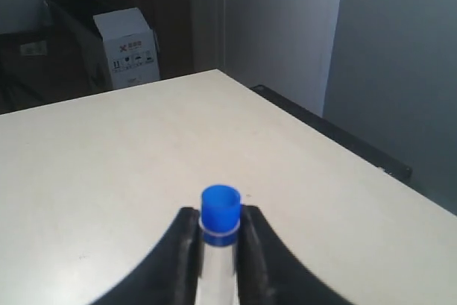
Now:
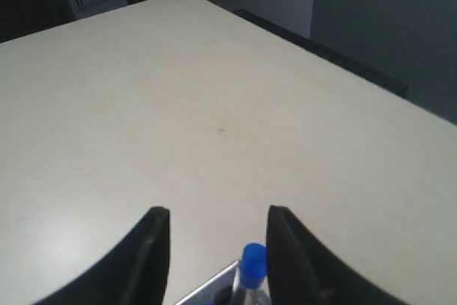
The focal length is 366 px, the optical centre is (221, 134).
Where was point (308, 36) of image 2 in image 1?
[321, 114]
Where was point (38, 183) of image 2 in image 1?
[93, 228]
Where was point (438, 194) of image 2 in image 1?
[428, 270]
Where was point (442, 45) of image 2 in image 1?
[441, 137]
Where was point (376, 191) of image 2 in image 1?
[376, 262]
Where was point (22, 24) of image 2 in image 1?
[60, 78]
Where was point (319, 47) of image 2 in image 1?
[330, 125]
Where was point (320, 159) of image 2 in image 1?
[329, 230]
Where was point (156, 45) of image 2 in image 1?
[192, 116]
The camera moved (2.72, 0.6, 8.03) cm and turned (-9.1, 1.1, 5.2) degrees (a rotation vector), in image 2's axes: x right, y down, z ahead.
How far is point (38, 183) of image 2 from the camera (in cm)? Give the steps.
Same point in image 1: (93, 228)
Lens distortion: small
Corrected for the turn = (93, 228) rotated by (9.1, -1.1, -5.2) degrees = (95, 180)
Parallax in x = 95 - 38 = 57 px
Pixels from centre = 95 - 221 = -126 px
Depth = (focal length * move right - pixels from centre * move ahead) / parallax = (366 * 2.72 - (-126) * 8.03) / 57 = (995.52 - (-1011.78)) / 57 = 2007.3 / 57 = 35.2 cm
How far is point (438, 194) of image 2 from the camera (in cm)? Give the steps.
Same point in image 1: (428, 270)
Lens distortion: small
Corrected for the turn = (428, 270) rotated by (9.1, -1.1, -5.2) degrees = (419, 188)
Parallax in x = 419 - 438 = -19 px
Pixels from centre = 419 - 221 = 198 px
Depth = (focal length * move right - pixels from centre * move ahead) / parallax = (366 * 2.72 - 198 * 8.03) / (-19) = (995.52 - 1589.94) / (-19) = -594.42 / (-19) = 31.3 cm
